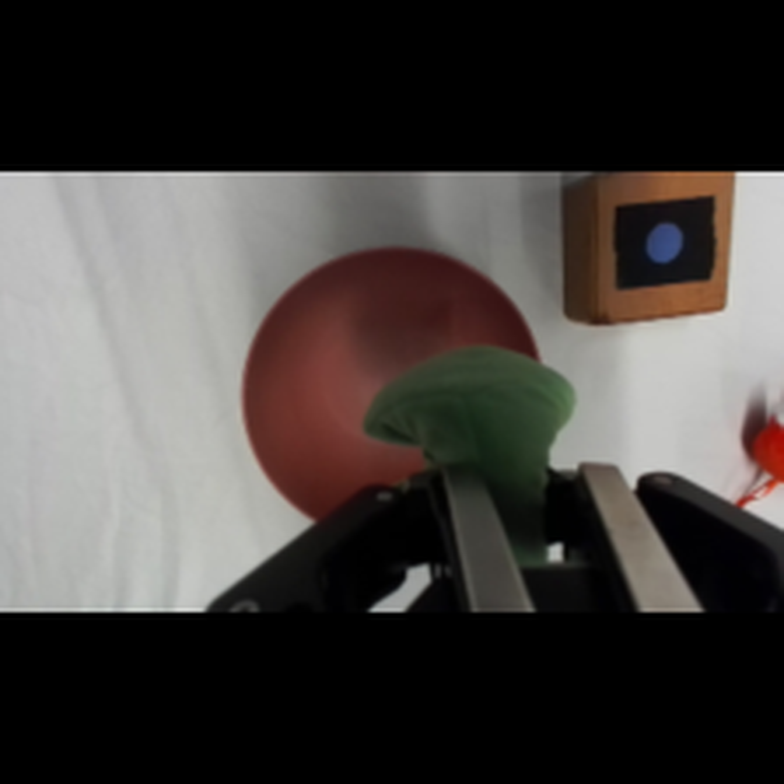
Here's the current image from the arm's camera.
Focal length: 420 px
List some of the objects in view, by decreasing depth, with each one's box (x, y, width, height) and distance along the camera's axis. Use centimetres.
red object: [245, 248, 294, 270], 28.7 cm
brown wooden box: [564, 172, 171, 154], 26.1 cm

